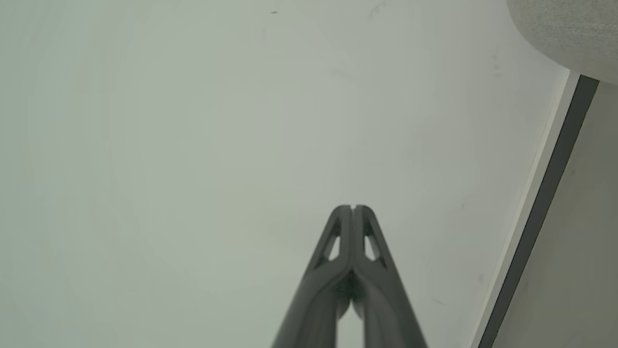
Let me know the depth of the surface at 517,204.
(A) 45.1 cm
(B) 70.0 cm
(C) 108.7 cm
(B) 70.0 cm

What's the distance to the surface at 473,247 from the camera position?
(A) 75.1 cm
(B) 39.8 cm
(A) 75.1 cm

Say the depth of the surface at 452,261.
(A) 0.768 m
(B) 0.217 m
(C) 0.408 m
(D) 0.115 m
(A) 0.768 m

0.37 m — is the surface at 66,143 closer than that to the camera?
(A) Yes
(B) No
(B) No

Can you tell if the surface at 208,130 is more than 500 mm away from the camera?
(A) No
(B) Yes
(B) Yes

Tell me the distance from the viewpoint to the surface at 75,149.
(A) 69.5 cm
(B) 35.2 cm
(A) 69.5 cm

